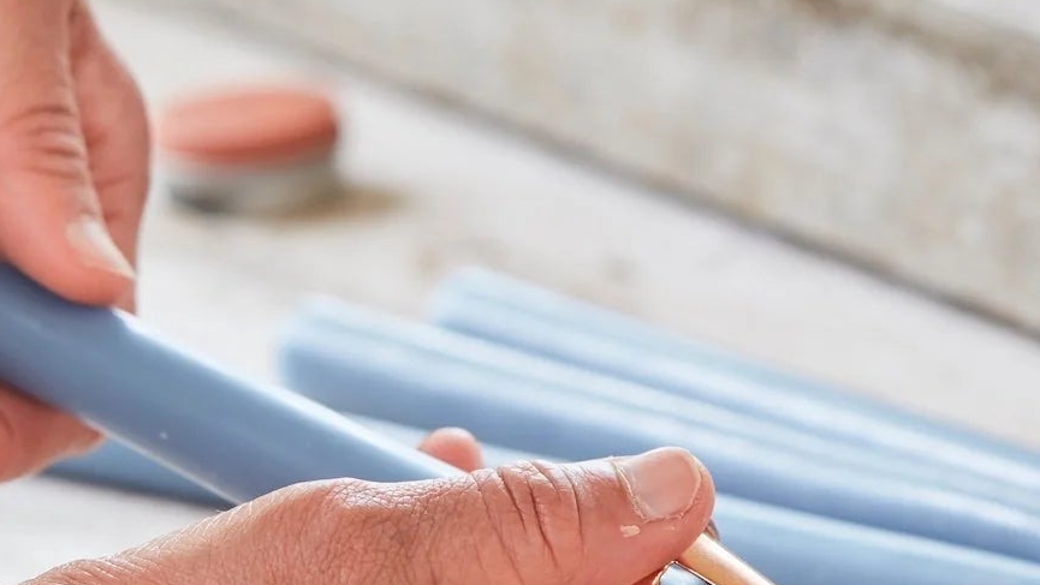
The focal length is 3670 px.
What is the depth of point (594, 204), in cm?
81.5
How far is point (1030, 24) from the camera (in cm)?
73.6
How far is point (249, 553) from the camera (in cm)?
52.8
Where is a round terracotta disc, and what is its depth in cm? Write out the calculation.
Location: (248, 126)
Edge pixels: (159, 130), (337, 120)
Size in pixels = sqrt((337 - 159)^2 + (130 - 120)^2) = 178 px
Real size ≈ 3.9 cm
Distance from the camera = focal length * real size / size in pixels = 3670 * 3.9 / 178 = 80.4 cm
